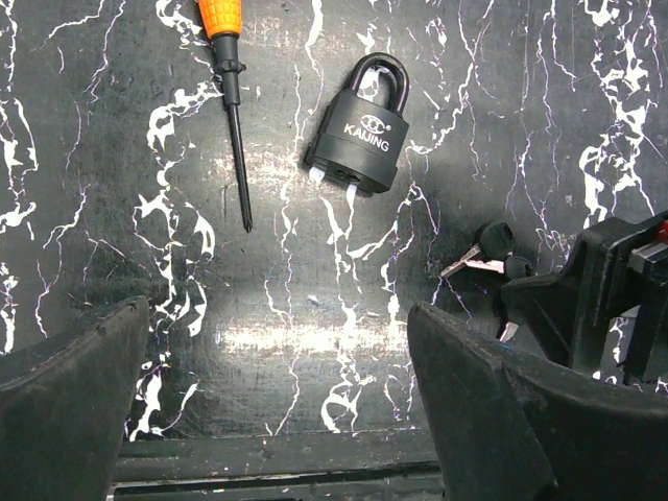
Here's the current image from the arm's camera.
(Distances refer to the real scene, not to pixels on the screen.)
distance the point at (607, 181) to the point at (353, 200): 8.2 inches
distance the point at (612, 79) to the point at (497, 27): 4.1 inches
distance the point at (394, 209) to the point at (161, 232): 6.3 inches
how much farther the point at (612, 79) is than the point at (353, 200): 2.3 inches
